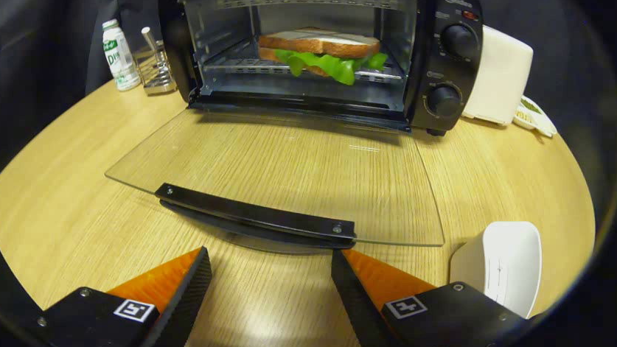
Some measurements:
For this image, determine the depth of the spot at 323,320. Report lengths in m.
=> 0.131 meters
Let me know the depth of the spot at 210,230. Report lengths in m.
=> 0.174 meters
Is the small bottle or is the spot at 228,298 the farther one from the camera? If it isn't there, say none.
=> the small bottle
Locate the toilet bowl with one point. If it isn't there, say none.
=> none
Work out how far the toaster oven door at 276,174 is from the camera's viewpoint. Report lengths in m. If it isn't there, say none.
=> 0.214 meters
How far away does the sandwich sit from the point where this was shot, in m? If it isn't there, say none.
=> 0.196 meters
